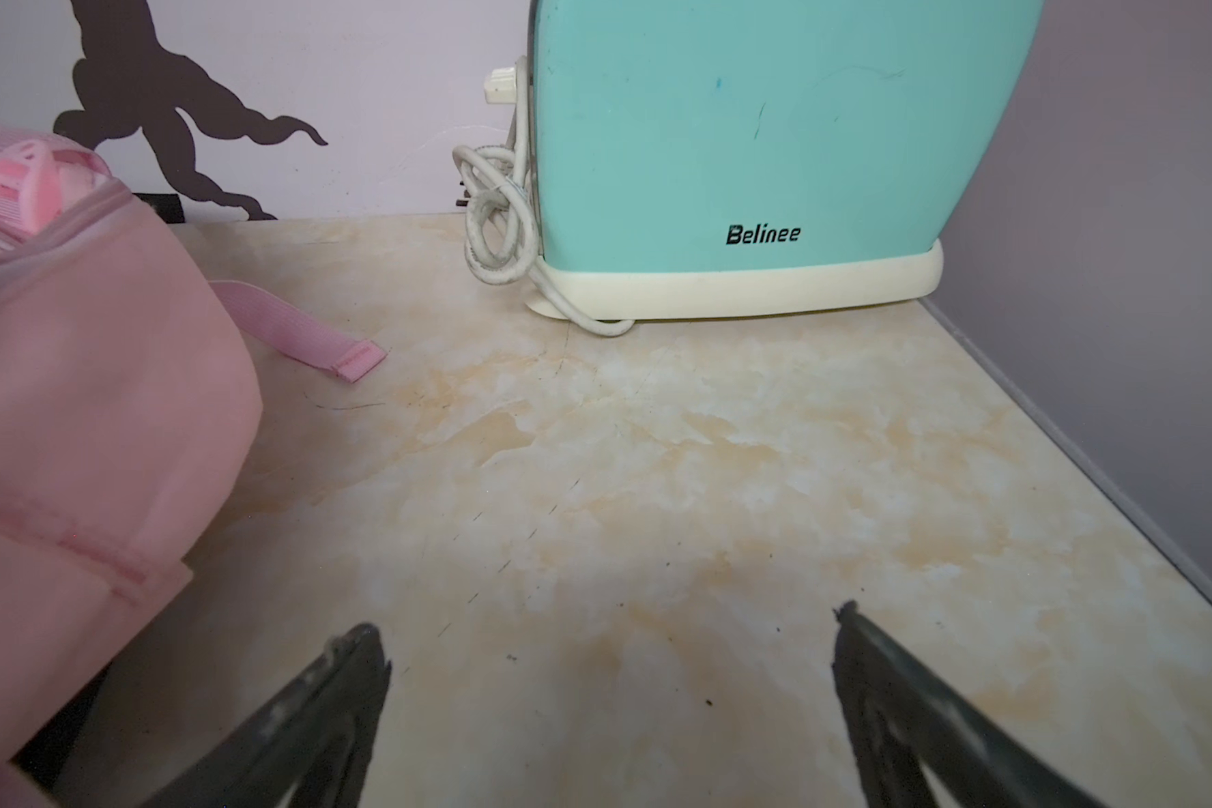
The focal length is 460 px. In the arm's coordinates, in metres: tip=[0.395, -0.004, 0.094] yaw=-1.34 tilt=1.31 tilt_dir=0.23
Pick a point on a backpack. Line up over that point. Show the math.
Backpack: at (111, 371)
Going straight down, the gripper lands at: (609, 752)
Error right in the picture ~ -0.127 m
Error up in the picture ~ 0.049 m
Picture right, in the arm's axes = (cos(yaw), sin(yaw)) = (cos(-1.34), sin(-1.34)) = (0.229, -0.973)
Picture up, in the arm's axes = (-sin(yaw), cos(yaw)) = (0.973, 0.229)
Move = error right * picture right + error up * picture up = -0.127 * (0.229, -0.973) + 0.049 * (0.973, 0.229) = (0.019, 0.135) m
Target = tip + move = (0.395, -0.004) + (0.019, 0.135) = (0.414, 0.131) m
Distance to move = sqrt(0.019**2 + 0.135**2) = 0.136 m
Lined up to begin with (within 0.02 m)? 0.136 >= 0.02, so no
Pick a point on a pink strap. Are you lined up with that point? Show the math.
Pink strap: at (261, 314)
Going straight down, the gripper lands at: (609, 752)
Error right in the picture ~ -0.214 m
Error up in the picture ~ 0.196 m
Picture right, in the arm's axes = (cos(yaw), sin(yaw)) = (cos(-1.34), sin(-1.34)) = (0.229, -0.973)
Picture up, in the arm's axes = (-sin(yaw), cos(yaw)) = (0.973, 0.229)
Move = error right * picture right + error up * picture up = -0.214 * (0.229, -0.973) + 0.196 * (0.973, 0.229) = (0.142, 0.253) m
Target = tip + move = (0.395, -0.004) + (0.142, 0.253) = (0.537, 0.249) m
Distance to move = sqrt(0.142**2 + 0.253**2) = 0.290 m
Lined up (within 0.02 m)? 0.290 >= 0.02, so no
